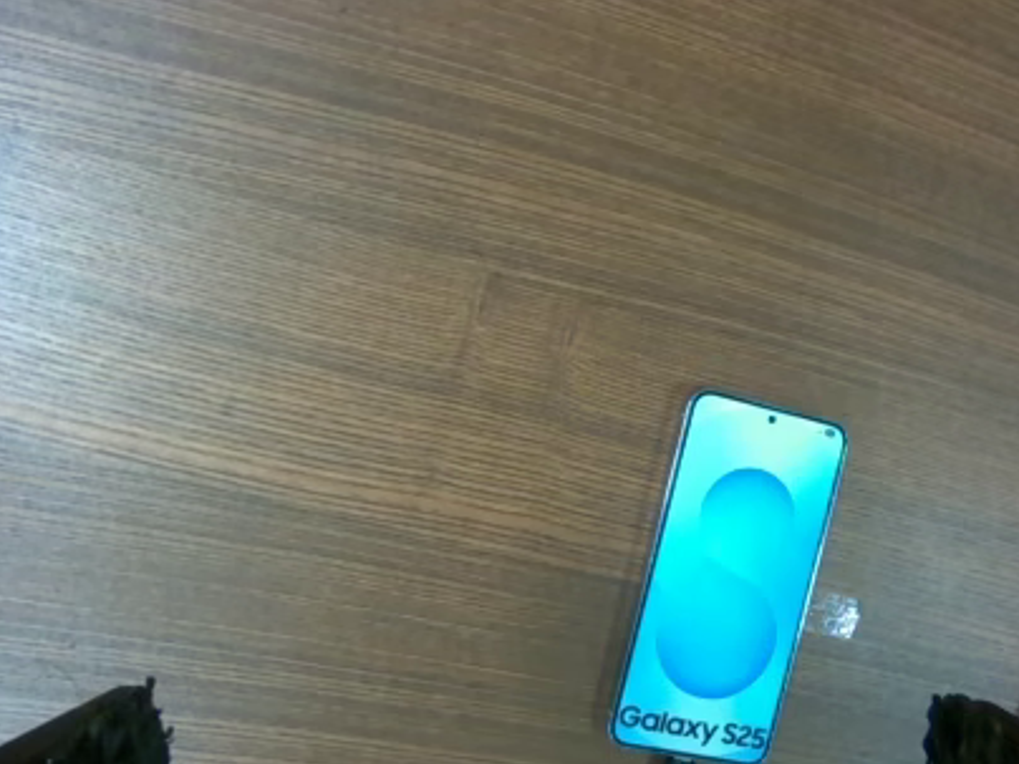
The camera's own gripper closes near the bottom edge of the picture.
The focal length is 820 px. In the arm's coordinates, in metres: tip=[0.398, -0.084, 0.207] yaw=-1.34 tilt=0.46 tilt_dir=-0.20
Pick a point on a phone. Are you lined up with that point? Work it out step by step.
Phone: at (757, 460)
Spot straight below the gripper: (442, 512)
Error right in the picture ≈ 0.124 m
Error up in the picture ≈ 0.020 m
Picture right, in the arm's axes = (cos(yaw), sin(yaw)) = (cos(-1.34), sin(-1.34)) = (0.229, -0.973)
Picture up, in the arm's axes = (-sin(yaw), cos(yaw)) = (0.973, 0.229)
Move = error right × picture right + error up × picture up = 0.124 × (0.229, -0.973) + 0.020 × (0.973, 0.229) = (0.048, -0.116) m
Goal = tip + move = (0.398, -0.084) + (0.048, -0.116) = (0.446, -0.200) m
Distance to move = √(0.048² + (-0.116)²) = 0.126 m
Lined up (within 0.02 m)? 0.126 ≥ 0.02, so no
